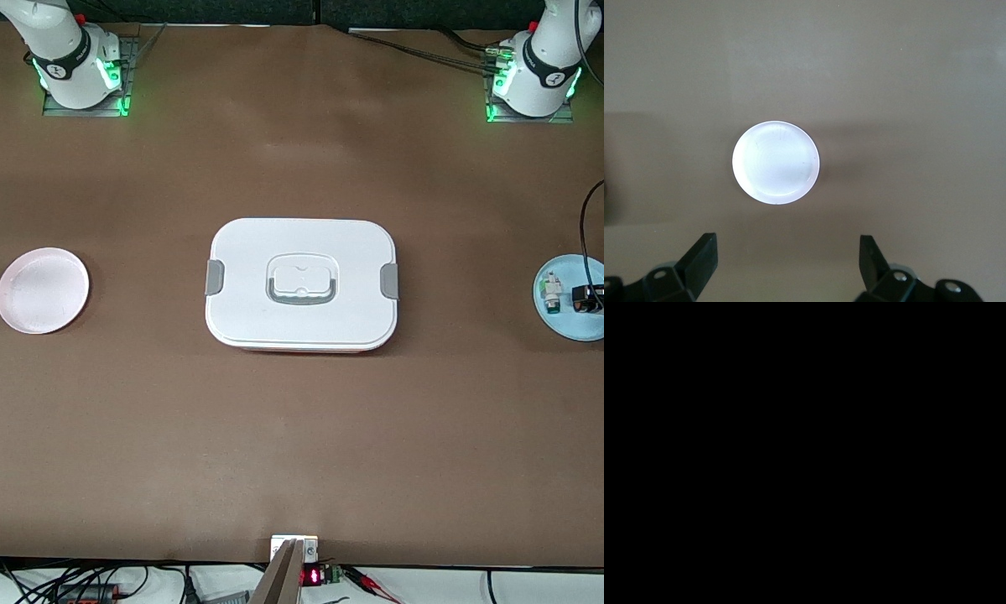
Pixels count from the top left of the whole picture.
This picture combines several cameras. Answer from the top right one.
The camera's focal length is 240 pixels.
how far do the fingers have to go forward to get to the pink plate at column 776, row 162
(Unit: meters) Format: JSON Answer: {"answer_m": 0.370}
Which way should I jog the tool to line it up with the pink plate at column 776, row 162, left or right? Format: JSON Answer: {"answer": "left"}
